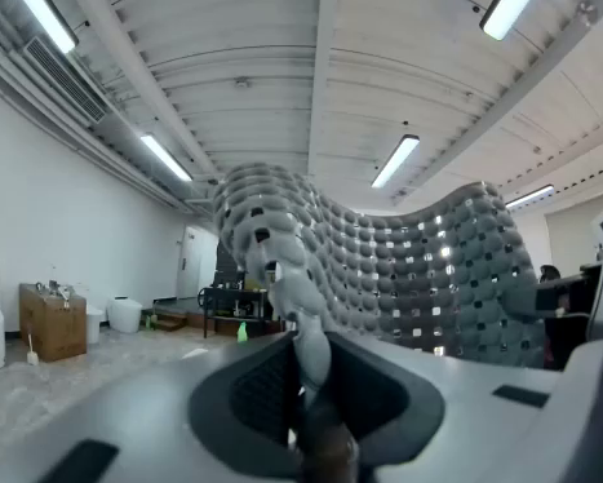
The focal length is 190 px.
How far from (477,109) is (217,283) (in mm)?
5379

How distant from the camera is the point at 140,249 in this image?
12.260 feet

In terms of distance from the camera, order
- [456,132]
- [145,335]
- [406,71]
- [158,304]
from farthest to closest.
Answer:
[158,304]
[145,335]
[456,132]
[406,71]

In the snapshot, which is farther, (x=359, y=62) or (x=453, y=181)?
(x=453, y=181)

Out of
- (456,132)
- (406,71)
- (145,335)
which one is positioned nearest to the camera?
(406,71)

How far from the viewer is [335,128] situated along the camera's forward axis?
8.025 ft

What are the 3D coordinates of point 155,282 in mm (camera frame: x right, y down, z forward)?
(-3694, 1017, 4325)

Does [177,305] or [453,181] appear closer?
[453,181]

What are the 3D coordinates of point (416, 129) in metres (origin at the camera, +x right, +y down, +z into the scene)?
(1.572, -1.569, 2.226)

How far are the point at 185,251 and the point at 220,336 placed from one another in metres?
3.407

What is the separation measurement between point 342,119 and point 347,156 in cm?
84.9

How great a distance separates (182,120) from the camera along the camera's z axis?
2265 mm

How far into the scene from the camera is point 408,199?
4.247 m

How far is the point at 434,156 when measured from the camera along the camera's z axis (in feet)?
8.869

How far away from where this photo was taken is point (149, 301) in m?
4.045

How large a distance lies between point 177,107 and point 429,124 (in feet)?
10.963

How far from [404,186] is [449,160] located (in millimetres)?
1363

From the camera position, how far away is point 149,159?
2961mm

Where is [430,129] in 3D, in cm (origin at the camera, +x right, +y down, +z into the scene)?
(176.8, -157.1, 216.0)

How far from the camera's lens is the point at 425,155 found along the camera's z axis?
272.4cm

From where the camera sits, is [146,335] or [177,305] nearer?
[146,335]

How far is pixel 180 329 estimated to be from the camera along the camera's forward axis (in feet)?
11.614

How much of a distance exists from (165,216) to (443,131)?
20.145 feet
